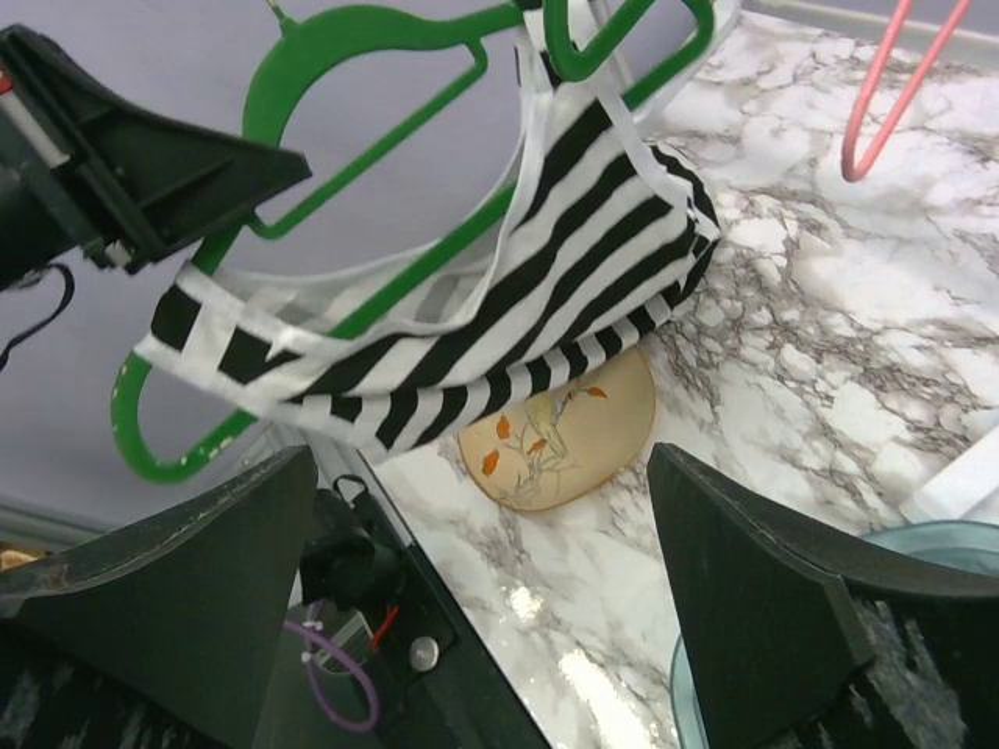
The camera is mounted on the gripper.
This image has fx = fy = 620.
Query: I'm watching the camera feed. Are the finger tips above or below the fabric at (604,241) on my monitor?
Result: In the camera image, the finger tips are below the fabric at (604,241).
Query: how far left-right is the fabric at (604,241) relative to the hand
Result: It comes to 0.07 m to the right.
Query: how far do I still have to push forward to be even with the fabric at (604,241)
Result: Something like 0.24 m.
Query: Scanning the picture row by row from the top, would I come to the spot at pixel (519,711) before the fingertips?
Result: No.
